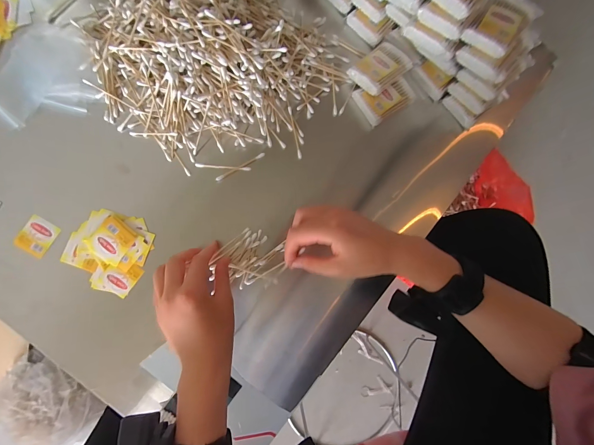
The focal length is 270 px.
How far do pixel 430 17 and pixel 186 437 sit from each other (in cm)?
50.7

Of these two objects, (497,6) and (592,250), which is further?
(592,250)

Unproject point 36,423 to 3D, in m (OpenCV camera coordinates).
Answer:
(-0.628, 0.486, 0.648)

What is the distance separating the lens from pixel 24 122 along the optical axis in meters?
0.34

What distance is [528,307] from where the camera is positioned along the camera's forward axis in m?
0.27

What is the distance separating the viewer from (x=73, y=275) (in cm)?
37.0

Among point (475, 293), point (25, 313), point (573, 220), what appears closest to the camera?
point (475, 293)

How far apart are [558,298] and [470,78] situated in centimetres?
125.0

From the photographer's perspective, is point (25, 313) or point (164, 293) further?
point (25, 313)

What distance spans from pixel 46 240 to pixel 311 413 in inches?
31.64

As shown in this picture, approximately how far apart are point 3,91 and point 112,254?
24.7 cm

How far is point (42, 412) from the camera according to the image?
0.66 m

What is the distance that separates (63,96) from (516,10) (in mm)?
565

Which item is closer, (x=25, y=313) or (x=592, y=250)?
(x=25, y=313)

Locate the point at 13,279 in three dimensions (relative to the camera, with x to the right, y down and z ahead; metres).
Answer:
(-0.350, 0.071, 0.332)

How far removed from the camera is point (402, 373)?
81.3cm

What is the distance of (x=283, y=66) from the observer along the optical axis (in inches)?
13.62

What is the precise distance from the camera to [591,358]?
246 mm

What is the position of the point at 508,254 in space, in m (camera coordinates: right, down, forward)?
(0.290, 0.044, 0.370)

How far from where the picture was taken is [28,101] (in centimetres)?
33.9

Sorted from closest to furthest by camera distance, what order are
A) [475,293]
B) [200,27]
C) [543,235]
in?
[475,293] → [200,27] → [543,235]

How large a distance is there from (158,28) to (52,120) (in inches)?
7.04

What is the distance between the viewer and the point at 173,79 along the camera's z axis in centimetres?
31.9
